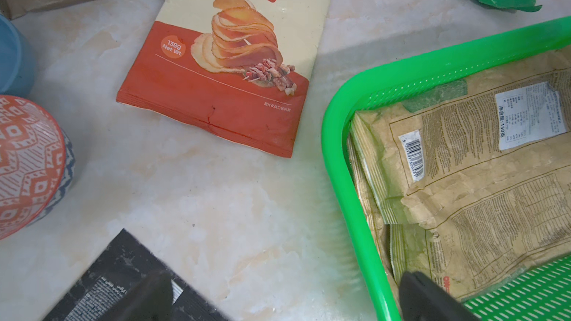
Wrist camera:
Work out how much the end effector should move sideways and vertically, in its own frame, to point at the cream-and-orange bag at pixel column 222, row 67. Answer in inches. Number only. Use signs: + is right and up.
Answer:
[-2.5, 1.1]
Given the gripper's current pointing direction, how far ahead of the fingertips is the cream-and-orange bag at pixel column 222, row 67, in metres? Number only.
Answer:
0.222
